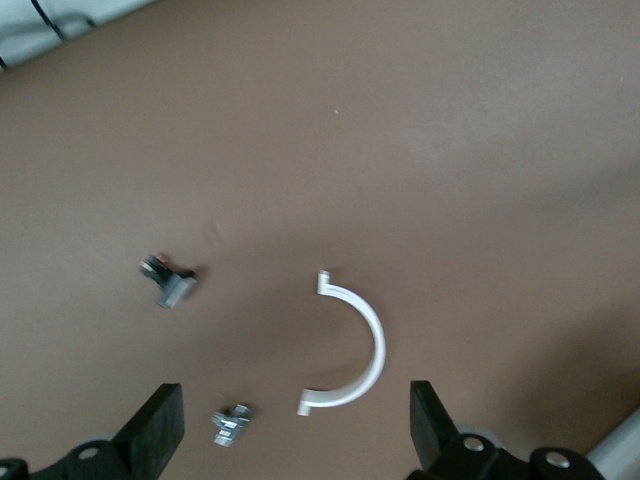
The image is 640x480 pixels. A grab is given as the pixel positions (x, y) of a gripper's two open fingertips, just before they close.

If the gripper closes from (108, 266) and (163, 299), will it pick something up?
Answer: No

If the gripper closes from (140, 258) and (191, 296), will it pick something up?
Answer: Yes

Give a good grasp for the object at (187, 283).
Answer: [[146, 284], [200, 273]]

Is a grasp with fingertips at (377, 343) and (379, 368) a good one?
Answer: No

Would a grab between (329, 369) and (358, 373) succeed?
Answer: No

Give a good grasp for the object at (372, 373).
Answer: [[365, 353], [391, 358]]

